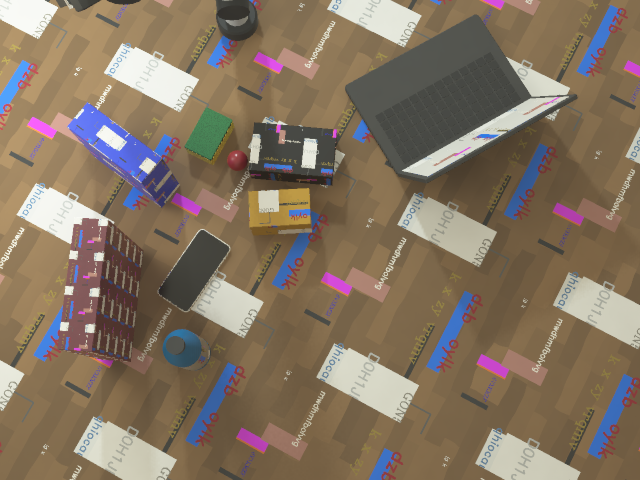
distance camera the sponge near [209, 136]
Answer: 1.68m
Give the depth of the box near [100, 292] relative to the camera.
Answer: 1.40m
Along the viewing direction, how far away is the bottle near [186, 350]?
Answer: 1.47m
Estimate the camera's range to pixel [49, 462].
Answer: 1.61m
